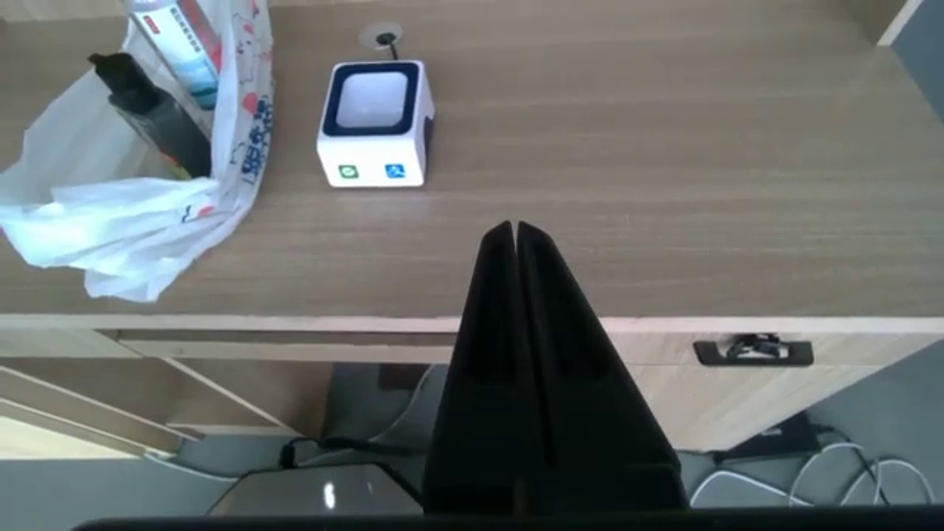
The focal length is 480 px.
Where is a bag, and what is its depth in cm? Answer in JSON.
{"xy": [106, 221], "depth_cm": 38.2}
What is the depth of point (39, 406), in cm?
77.9
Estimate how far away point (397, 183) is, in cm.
47.2
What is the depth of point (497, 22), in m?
0.628
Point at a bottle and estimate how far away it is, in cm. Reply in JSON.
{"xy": [142, 102], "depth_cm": 42.1}
